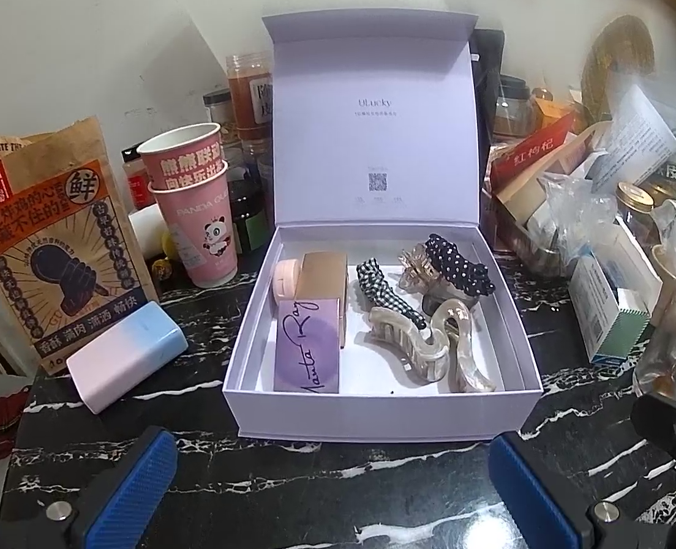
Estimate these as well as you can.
1. what is distance of the spot at (594, 379) to the camera
Report lengths in cm.
28.8 centimetres
2. The spot at (604, 442) and the spot at (469, 417): distance (cm)?
14.0 centimetres
3. Tell me which of the spot at (469, 417) and the spot at (607, 356) sits nearer to the lens.
the spot at (469, 417)
4. Given the spot at (138, 83) and the spot at (82, 394), return the one closer to the camera.
the spot at (82, 394)
5. The spot at (62, 195) is how far from the camera (cm)?
26.4 centimetres
6. Give me the range from the camera to the spot at (604, 442). Report lengths in cm.
23.5 centimetres
